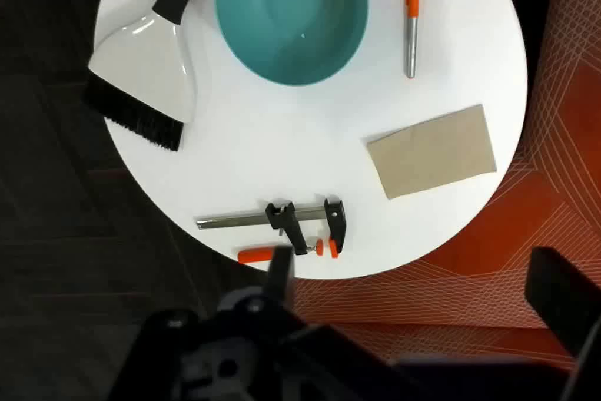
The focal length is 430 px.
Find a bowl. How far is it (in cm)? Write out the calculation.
Pixel: (292, 41)
Endpoints: (226, 43), (360, 43)
Apparent size = 360 - 226 = 134 px
Real size ≈ 15.4 cm
Distance = focal length * real size / apparent size = 430 * 15.4 / 134 = 49.4 cm
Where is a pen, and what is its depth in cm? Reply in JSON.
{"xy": [412, 45], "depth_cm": 54.5}
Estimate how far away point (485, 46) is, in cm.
54.3
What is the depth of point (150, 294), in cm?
198.6
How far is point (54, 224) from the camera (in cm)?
181.1
